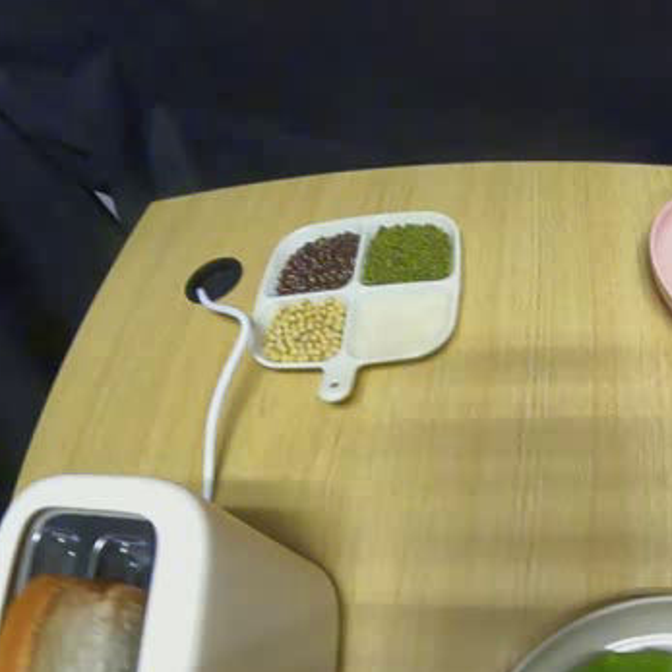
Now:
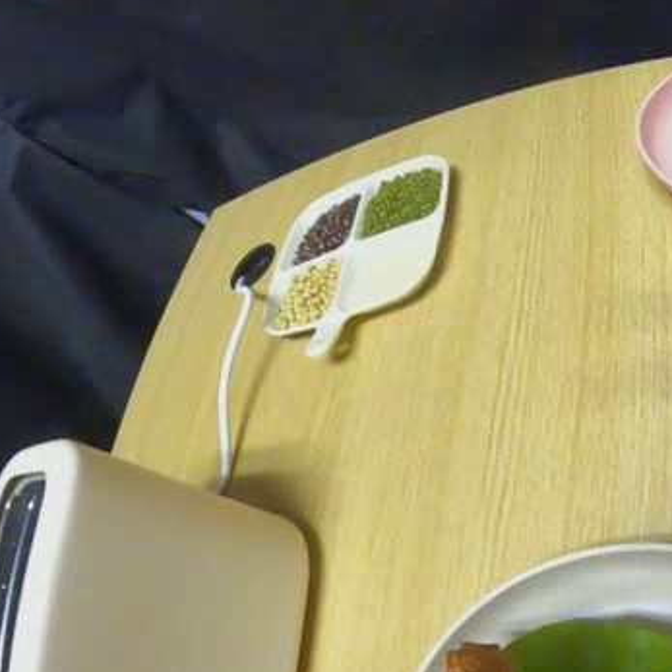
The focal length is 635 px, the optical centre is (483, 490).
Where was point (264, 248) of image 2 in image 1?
[226, 263]
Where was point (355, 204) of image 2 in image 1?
[351, 243]
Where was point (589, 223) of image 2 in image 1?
[591, 319]
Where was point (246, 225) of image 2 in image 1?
[199, 231]
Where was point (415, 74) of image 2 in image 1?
[398, 113]
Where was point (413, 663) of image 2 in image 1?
out of view
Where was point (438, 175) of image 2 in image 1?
[446, 236]
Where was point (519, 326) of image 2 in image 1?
[533, 403]
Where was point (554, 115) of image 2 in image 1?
[549, 200]
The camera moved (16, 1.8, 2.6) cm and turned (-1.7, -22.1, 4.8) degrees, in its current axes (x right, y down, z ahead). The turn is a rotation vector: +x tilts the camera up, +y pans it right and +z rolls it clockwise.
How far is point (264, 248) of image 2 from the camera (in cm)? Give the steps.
Match in image 1: (226, 263)
Lens distortion: too large to triangulate
Estimated depth ≈ 52.9 cm
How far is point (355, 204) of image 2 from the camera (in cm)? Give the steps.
Match in image 1: (351, 243)
Lens distortion: too large to triangulate
Estimated depth ≈ 45.7 cm
